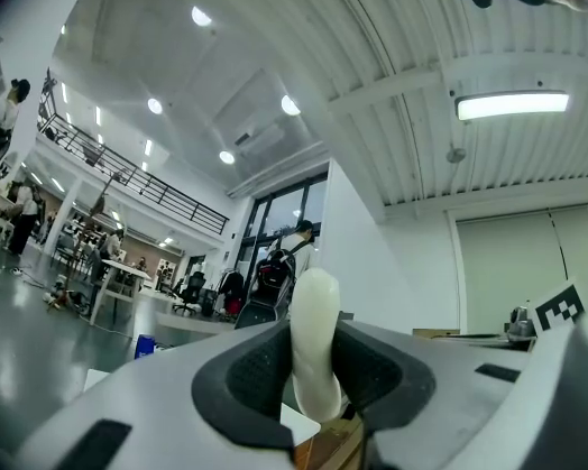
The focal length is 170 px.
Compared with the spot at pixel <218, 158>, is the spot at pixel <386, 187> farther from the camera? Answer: No
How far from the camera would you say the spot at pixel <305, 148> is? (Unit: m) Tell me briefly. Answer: About 4.47 m from the camera.
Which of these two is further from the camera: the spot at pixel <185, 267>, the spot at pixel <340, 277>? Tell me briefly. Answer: The spot at pixel <185, 267> is further away.
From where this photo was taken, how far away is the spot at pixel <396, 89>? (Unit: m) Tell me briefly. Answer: 0.97 m from the camera.
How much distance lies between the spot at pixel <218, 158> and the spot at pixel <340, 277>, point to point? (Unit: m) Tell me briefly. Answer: I get 5.79 m.
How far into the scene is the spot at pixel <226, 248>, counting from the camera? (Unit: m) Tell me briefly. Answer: 5.91 m, roughly.
